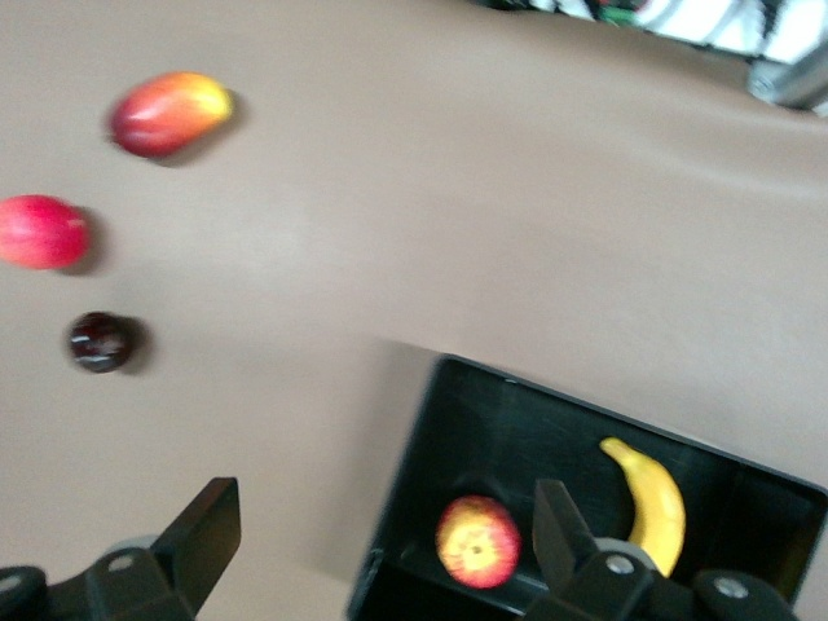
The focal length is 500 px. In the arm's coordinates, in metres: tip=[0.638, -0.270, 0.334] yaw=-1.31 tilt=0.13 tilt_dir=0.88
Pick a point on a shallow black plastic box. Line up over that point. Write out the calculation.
Shallow black plastic box: pixel (493, 432)
Going straight down, the gripper lands at: (435, 385)
Offset right in the picture ≈ 0.056 m
Offset up in the picture ≈ -0.048 m
Picture right, in the arm's axes = (cos(yaw), sin(yaw)) = (cos(-1.31), sin(-1.31)) = (0.258, -0.966)
Picture up, in the arm's axes = (-sin(yaw), cos(yaw)) = (0.966, 0.258)
Move = offset right × picture right + offset up × picture up = 0.056 × (0.258, -0.966) + (-0.048) × (0.966, 0.258) = (-0.032, -0.066) m
Target = tip + move = (0.638, -0.270) + (-0.032, -0.066) = (0.606, -0.336) m
Distance to move = √((-0.032)² + (-0.066)²) = 0.073 m
Already lined up (within 0.02 m)? 0.073 ≥ 0.02, so no
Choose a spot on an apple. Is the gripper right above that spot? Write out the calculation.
Apple: pixel (479, 536)
Going straight down, the gripper lands at: (435, 385)
Offset right in the picture ≈ 0.040 m
Offset up in the picture ≈ -0.123 m
Picture right, in the arm's axes = (cos(yaw), sin(yaw)) = (cos(-1.31), sin(-1.31)) = (0.258, -0.966)
Picture up, in the arm's axes = (-sin(yaw), cos(yaw)) = (0.966, 0.258)
Move = offset right × picture right + offset up × picture up = 0.040 × (0.258, -0.966) + (-0.123) × (0.966, 0.258) = (-0.108, -0.070) m
Target = tip + move = (0.638, -0.270) + (-0.108, -0.070) = (0.530, -0.340) m
Distance to move = √((-0.108)² + (-0.070)²) = 0.129 m
Lined up (within 0.02 m)? 0.129 ≥ 0.02, so no
